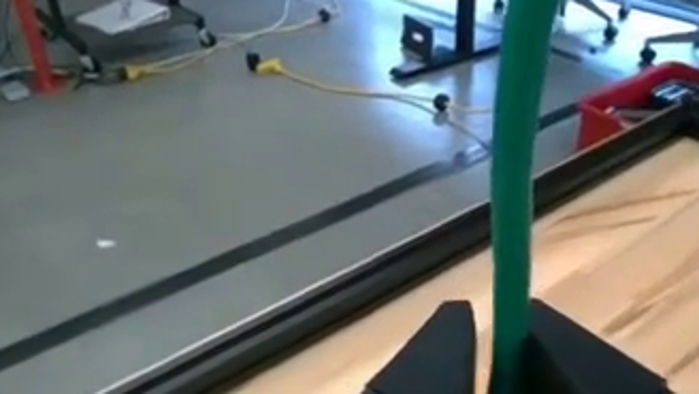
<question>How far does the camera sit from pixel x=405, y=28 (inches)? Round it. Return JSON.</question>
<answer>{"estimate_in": 132}</answer>
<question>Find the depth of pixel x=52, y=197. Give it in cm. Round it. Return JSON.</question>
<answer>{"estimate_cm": 221}</answer>
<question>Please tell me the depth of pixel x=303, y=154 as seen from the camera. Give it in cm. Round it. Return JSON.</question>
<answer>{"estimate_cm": 241}</answer>
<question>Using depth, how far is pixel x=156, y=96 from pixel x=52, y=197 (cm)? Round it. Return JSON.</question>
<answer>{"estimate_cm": 78}</answer>
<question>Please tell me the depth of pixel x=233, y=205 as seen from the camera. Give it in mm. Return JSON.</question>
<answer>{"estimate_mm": 2123}</answer>
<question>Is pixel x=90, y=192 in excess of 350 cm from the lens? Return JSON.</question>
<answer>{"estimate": false}</answer>
